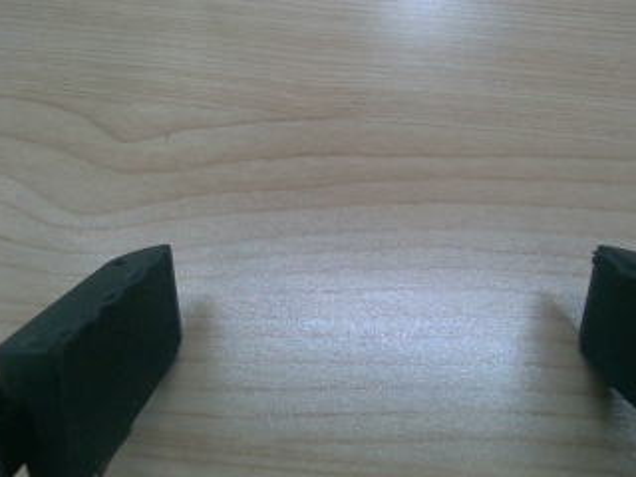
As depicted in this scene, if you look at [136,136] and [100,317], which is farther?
[136,136]

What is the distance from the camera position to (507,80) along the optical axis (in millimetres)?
132

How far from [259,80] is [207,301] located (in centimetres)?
7.2

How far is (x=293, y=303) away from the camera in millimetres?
104

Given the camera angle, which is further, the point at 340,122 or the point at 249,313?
the point at 340,122

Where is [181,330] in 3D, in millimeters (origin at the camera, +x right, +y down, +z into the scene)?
(-31, 21, 102)

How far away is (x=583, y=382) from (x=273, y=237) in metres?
0.08

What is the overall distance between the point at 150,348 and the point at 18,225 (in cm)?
6.7

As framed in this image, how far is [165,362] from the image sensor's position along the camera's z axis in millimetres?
86

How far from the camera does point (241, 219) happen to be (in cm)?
11.4

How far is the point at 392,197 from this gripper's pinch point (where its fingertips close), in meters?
0.02

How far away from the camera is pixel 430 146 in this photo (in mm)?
122

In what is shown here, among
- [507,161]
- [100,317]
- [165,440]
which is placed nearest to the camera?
[100,317]

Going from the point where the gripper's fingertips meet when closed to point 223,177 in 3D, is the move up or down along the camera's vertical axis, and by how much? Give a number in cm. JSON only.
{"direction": "up", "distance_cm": 2.3}

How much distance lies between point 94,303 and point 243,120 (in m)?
0.08

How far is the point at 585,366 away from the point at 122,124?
0.455 feet

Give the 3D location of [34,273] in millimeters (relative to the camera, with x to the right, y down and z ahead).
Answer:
(-70, 9, 110)

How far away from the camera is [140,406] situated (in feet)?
0.24

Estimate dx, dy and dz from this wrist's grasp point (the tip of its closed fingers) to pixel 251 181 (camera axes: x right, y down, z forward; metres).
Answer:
(-0.033, -0.022, 0.008)

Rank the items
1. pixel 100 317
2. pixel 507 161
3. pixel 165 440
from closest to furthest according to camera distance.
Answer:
pixel 100 317 < pixel 165 440 < pixel 507 161

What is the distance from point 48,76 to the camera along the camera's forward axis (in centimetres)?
14.1

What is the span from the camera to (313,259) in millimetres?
108

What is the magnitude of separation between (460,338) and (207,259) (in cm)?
6.4

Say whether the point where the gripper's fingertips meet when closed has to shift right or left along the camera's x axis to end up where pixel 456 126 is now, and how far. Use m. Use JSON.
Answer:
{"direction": "right", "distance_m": 0.026}

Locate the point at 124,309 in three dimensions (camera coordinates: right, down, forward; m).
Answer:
(-0.030, 0.011, 0.070)

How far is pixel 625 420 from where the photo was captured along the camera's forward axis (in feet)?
0.29

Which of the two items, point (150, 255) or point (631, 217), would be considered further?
point (631, 217)
